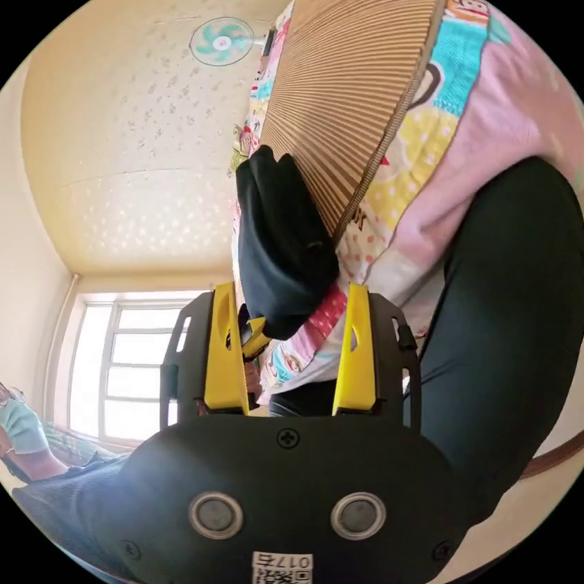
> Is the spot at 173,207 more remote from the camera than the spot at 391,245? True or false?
true
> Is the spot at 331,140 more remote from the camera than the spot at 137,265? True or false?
false
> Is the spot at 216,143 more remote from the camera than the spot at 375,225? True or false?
true
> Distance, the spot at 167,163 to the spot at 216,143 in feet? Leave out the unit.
1.5
